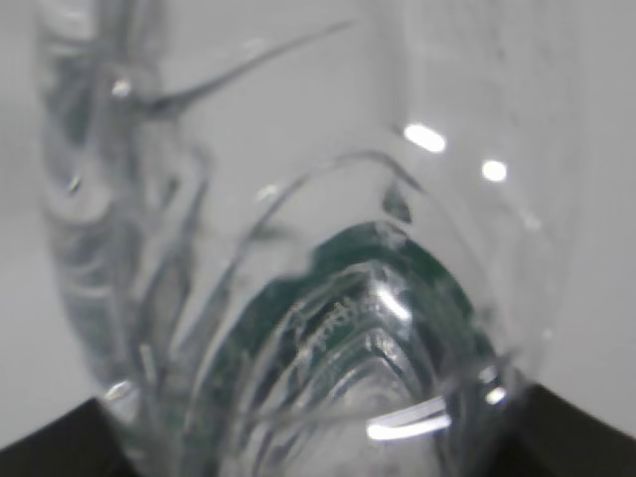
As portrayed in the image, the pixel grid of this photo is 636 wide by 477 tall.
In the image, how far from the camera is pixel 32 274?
0.937 feet

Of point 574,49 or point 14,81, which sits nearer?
point 14,81

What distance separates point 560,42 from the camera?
1.217 feet

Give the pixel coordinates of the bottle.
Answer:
(348,329)

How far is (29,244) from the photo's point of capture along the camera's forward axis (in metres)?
0.279

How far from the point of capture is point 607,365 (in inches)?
14.42

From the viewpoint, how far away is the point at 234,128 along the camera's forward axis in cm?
32.0

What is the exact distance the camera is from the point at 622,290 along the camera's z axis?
35.9 cm

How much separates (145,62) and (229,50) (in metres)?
0.053

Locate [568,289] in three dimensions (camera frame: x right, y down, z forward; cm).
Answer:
(18.9, 5.2, 37.4)

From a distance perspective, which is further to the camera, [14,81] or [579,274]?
[579,274]

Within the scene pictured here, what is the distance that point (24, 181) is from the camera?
0.874 feet

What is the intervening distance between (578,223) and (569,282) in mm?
46

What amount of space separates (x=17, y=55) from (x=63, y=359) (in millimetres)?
188

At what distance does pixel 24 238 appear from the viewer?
275 mm

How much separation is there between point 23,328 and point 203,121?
16.4cm

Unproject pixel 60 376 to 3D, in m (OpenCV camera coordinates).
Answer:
(-0.170, 0.102, 0.322)
